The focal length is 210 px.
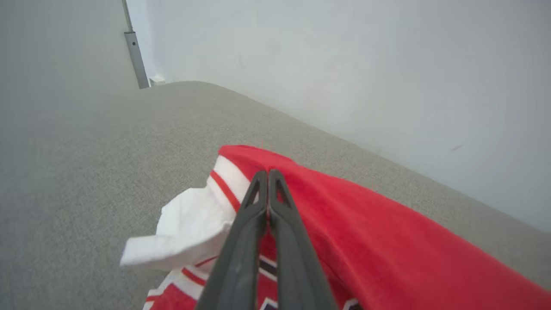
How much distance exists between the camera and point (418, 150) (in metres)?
0.415

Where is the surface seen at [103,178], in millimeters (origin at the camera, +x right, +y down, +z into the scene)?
(-187, 8, 225)

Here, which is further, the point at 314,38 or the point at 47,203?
the point at 314,38

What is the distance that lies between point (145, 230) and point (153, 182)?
0.060 metres

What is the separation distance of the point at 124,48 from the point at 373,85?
91.6 cm

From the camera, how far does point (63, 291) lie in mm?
144

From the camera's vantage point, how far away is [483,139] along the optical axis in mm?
342

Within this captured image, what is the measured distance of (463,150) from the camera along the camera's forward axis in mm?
367

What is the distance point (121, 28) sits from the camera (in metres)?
0.760

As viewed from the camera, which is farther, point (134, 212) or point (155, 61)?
point (155, 61)

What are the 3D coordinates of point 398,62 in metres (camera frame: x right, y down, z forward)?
(0.224, -0.198, 0.376)

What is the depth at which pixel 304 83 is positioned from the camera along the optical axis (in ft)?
1.683

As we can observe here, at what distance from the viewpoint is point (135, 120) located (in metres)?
0.323

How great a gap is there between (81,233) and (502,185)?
590mm

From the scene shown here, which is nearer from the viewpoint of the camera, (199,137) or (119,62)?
(199,137)

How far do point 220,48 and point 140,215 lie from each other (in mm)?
605

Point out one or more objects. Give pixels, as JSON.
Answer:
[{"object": "garment", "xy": [370, 233]}]

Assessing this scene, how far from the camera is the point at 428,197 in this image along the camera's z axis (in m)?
0.240
